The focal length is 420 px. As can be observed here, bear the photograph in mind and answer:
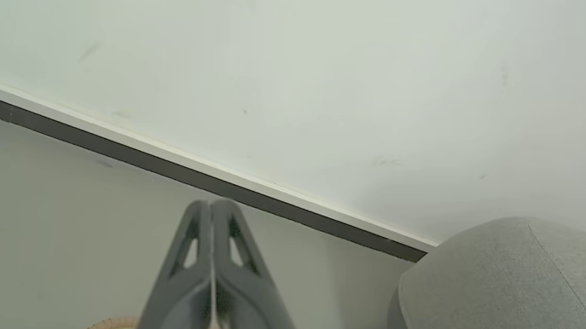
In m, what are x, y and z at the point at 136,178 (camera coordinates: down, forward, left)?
(0.026, 0.753, 0.295)

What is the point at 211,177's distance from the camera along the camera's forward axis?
814 millimetres

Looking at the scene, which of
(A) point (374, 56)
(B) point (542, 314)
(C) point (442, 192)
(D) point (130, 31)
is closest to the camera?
(B) point (542, 314)

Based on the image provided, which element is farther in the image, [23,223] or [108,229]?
[108,229]

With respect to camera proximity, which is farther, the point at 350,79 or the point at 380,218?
the point at 380,218

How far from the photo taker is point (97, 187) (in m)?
0.687

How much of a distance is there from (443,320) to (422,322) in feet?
0.125

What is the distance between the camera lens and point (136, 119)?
0.720 metres

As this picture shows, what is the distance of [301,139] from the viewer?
0.794 m

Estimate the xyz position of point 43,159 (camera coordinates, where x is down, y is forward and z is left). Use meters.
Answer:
(-0.010, 0.664, 0.433)

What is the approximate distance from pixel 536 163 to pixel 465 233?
0.979ft

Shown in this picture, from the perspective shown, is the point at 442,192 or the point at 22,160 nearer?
the point at 22,160

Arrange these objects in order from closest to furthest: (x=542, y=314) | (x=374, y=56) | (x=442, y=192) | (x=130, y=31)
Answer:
1. (x=542, y=314)
2. (x=130, y=31)
3. (x=374, y=56)
4. (x=442, y=192)

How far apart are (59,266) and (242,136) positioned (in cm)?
38.7

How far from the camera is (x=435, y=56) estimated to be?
0.728 metres

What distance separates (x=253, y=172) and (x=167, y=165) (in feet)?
0.558

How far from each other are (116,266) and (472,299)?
507 millimetres

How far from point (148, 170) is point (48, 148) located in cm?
19.2

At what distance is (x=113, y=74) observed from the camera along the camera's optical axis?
661 millimetres

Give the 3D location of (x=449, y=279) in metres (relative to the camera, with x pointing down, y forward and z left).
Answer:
(0.169, 0.662, -0.225)

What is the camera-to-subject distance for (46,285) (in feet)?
1.678

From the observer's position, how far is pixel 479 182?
0.912 m

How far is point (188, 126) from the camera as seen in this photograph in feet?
2.441
